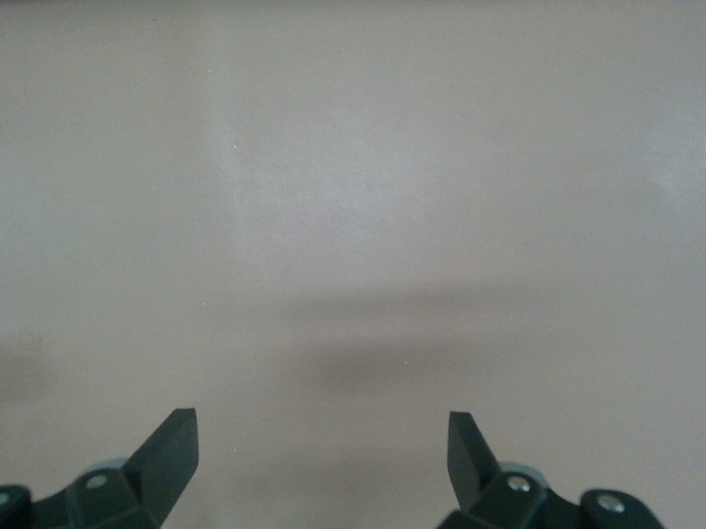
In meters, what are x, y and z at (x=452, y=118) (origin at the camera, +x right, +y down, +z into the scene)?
(0.121, -0.184, 0.530)

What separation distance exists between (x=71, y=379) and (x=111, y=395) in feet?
0.189

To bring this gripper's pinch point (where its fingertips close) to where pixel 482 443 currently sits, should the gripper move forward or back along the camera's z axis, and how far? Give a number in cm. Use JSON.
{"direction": "back", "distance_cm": 4.0}

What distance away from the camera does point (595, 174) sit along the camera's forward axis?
53.4 centimetres

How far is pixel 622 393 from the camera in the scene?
1.825 feet

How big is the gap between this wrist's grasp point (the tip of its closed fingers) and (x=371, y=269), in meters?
0.388

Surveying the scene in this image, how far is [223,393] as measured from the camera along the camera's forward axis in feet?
1.840

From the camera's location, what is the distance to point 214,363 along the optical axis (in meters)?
0.557

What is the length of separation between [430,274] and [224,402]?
0.318 meters

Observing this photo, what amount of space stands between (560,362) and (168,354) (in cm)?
51.3

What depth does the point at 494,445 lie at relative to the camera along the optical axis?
563 millimetres

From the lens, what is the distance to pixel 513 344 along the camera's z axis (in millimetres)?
553

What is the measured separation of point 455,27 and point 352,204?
251mm

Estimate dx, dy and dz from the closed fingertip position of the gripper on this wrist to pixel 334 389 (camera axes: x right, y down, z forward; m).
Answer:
(-0.017, 0.102, 0.395)

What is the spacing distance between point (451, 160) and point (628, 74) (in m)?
0.242

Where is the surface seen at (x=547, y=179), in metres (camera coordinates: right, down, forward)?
(0.242, -0.110, 0.535)

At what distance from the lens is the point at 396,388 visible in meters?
0.559

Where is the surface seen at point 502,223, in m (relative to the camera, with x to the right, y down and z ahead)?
(0.186, -0.055, 0.540)

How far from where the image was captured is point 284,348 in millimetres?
555

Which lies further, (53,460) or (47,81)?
(53,460)

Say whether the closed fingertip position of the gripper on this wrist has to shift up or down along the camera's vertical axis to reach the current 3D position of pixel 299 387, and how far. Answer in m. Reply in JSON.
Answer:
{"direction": "down", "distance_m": 0.099}

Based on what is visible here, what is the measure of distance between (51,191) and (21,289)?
0.135 metres

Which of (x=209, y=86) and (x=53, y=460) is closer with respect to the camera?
(x=209, y=86)

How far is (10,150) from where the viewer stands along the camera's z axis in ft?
1.759
